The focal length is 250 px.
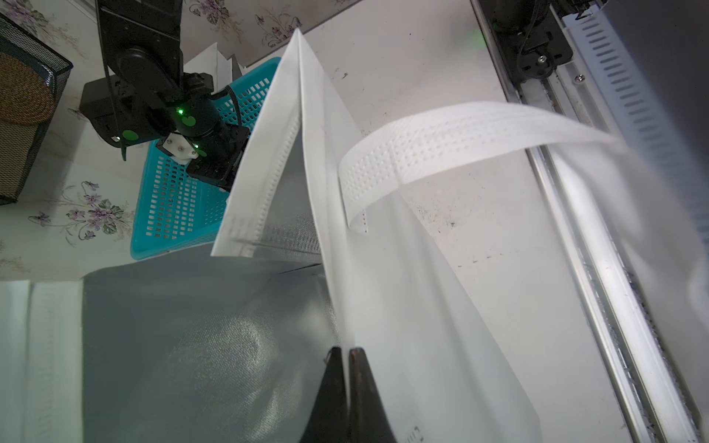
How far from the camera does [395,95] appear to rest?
1.409ft

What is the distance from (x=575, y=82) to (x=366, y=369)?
42.9cm

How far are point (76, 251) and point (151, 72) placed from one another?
434mm

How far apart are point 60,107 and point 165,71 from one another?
17.98 inches

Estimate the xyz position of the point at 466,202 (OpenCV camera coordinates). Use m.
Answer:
(0.158, -0.020, 0.337)

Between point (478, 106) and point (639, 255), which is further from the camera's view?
point (639, 255)

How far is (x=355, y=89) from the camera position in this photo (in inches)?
18.50

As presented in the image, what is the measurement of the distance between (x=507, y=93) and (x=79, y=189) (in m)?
0.779

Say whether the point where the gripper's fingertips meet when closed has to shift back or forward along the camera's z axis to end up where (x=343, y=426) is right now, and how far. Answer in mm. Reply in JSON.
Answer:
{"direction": "back", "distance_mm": 34}

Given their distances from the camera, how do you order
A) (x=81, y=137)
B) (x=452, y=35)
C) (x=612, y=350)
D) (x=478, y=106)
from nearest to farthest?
(x=478, y=106), (x=612, y=350), (x=452, y=35), (x=81, y=137)

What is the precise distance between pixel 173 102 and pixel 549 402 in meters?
0.503

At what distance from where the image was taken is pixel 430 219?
35.0cm

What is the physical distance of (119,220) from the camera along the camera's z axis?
53.4cm

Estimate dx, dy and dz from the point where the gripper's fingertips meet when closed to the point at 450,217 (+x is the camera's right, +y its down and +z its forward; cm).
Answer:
(13.7, -5.1, 24.4)

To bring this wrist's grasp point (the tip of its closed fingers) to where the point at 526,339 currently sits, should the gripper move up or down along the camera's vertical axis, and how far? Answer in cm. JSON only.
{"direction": "down", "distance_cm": 7.4}

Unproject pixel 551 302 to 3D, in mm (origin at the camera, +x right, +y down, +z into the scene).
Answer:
(222, 86, 274)

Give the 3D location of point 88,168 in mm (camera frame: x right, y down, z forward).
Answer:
(-537, -97, 509)

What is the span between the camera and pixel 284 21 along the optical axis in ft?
2.128

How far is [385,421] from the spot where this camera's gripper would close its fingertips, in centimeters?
3.5

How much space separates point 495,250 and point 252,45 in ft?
2.533

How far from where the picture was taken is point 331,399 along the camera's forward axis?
0.068 metres

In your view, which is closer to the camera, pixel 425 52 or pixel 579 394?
pixel 579 394

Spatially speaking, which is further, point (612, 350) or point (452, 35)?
point (452, 35)

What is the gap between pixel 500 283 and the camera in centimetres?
29.7

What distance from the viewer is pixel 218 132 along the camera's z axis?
34.8cm

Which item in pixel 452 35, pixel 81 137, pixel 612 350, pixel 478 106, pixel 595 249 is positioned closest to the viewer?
pixel 478 106

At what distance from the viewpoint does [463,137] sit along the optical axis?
0.270 feet
